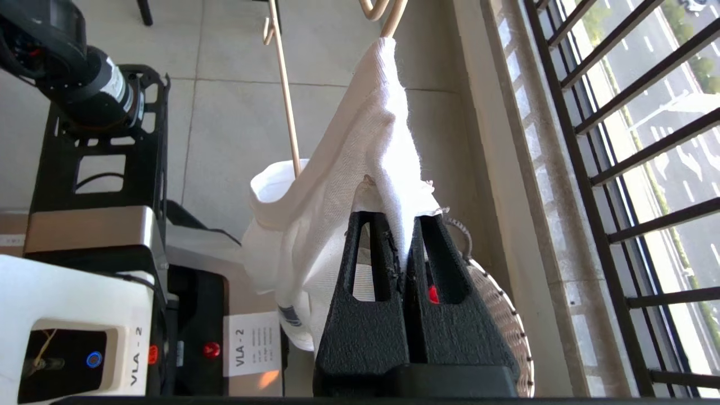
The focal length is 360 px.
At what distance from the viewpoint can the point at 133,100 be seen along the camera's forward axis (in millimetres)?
526

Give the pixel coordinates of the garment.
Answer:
(360, 168)

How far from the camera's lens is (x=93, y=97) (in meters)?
0.469
